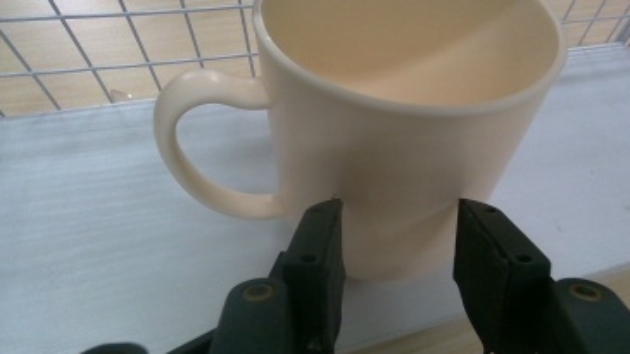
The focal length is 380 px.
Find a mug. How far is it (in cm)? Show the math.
Position in the image: (380, 142)
Opposite edges: (157, 139), (520, 139)
Size in the image = 520 - 157 = 363 px
Real size ≈ 10.0 cm
Depth = focal length * real size / size in the image = 380 * 10.0 / 363 = 10.5 cm
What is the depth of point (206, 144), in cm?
18.7
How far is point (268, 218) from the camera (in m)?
0.145
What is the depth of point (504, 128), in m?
0.093
